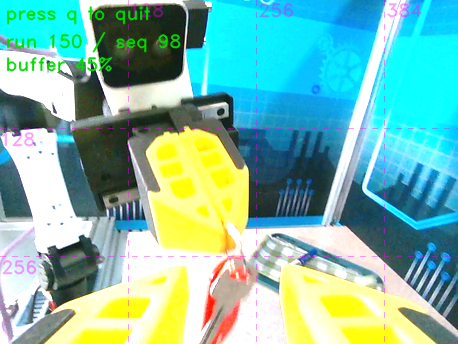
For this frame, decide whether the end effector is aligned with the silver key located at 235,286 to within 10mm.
No
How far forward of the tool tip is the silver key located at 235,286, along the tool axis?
~18mm
